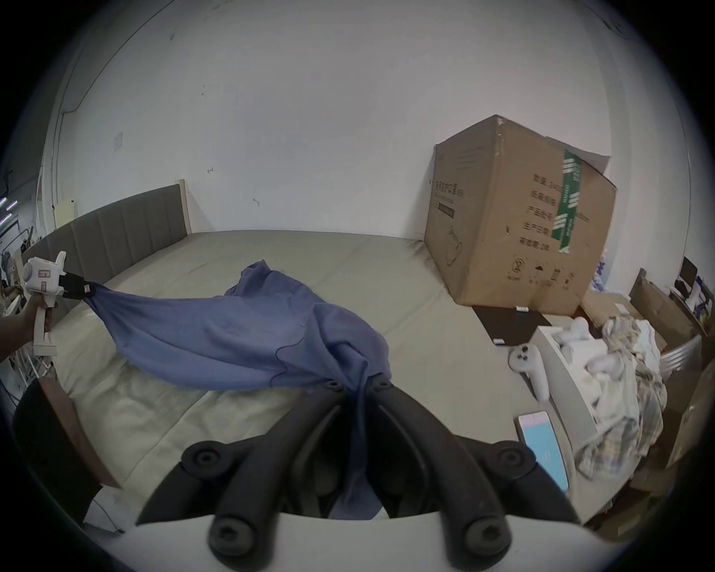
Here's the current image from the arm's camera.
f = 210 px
Q: Not the pixel distance, the real one: how far is the surface at column 368, row 253 from the surface at column 318, row 276? Tell me briefly.
A: Best guess: 27.6 cm.
Q: I'd like to know which is nearer the camera: the surface at column 514, row 134 or the surface at column 318, row 276. Reply in plain English.
A: The surface at column 514, row 134, by the look of it.
Q: camera to the surface at column 368, row 253 distance pls
Tell me briefly.
A: Estimated at 83.4 cm.
Q: Please report the distance between the lens and the surface at column 331, row 292. Answer in a sentence.
A: The camera is 55.3 cm from the surface at column 331, row 292.
Q: camera to the surface at column 372, row 195 distance pls
Tell me briefly.
A: Close to 99.5 cm.
Q: please estimate depth for the surface at column 443, row 400
Tell me briefly.
A: 29.0 cm or so.
Q: How far back from the lens is the surface at column 339, row 219? Answer in a sentence.
A: The camera is 106.8 cm from the surface at column 339, row 219.
